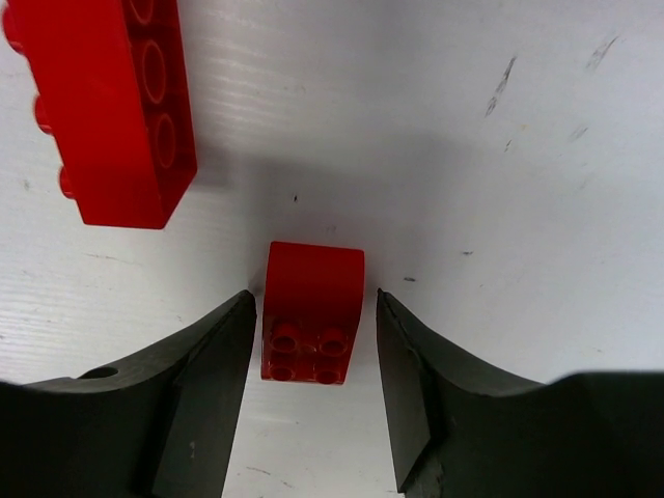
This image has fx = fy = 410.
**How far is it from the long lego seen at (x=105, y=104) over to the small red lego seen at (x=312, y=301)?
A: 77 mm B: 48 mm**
A

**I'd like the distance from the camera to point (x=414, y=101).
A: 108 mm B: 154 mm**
A

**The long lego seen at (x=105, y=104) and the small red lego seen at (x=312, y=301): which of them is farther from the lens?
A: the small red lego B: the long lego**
A

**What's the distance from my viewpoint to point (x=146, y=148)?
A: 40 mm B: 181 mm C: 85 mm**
C

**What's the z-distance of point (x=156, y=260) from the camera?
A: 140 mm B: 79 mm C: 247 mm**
A

